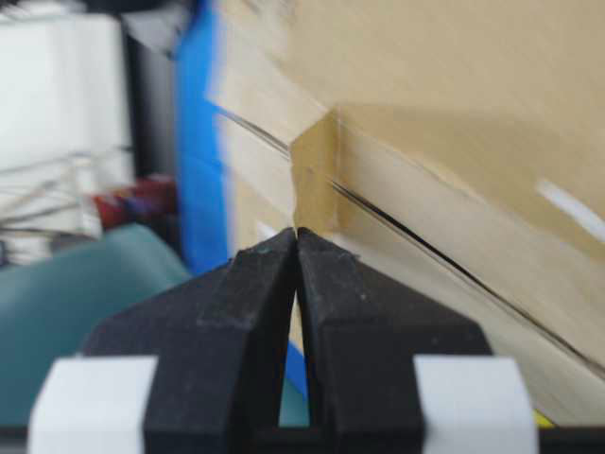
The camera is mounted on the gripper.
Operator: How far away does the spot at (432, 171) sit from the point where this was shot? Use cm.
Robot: Somewhere near 16.3 centimetres.
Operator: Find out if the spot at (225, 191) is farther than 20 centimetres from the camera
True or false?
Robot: True
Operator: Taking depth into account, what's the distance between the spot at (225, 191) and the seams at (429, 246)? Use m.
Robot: Close to 0.396 metres.
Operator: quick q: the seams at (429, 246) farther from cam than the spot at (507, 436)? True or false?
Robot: True
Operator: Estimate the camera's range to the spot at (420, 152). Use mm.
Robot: Close to 165 millimetres.
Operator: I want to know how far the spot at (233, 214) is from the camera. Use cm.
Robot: Approximately 29.0 centimetres.
